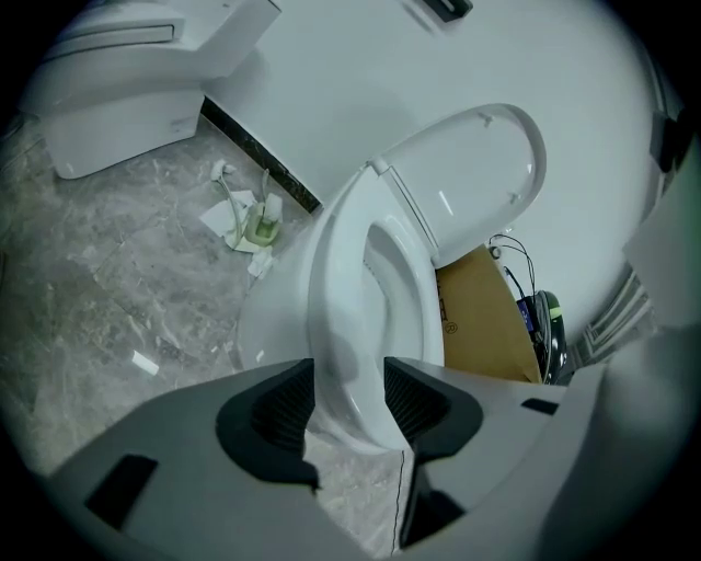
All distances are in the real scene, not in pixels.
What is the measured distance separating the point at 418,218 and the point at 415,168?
14.1 cm

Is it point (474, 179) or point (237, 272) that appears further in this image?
point (237, 272)

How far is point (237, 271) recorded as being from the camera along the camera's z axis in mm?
492

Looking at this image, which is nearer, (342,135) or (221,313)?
(221,313)

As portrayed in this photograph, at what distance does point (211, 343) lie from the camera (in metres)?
0.377

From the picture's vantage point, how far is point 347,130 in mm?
541

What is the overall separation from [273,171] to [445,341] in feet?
3.328

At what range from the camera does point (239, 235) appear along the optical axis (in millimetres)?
517

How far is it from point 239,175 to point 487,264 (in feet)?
3.350

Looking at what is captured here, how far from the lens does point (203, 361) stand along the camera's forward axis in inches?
13.54

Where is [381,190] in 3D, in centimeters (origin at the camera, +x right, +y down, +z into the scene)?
(7.4, -20.7, 34.9)

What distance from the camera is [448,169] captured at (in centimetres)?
36.5

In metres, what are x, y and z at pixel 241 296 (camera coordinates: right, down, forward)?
(-0.353, 0.054, 0.483)

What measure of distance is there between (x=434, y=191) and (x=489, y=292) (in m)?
0.326

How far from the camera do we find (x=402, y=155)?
0.358m

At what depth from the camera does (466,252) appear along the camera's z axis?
18.10 inches

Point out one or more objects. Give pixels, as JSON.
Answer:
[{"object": "toilet seat", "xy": [334, 285]}]

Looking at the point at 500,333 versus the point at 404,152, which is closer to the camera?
the point at 500,333
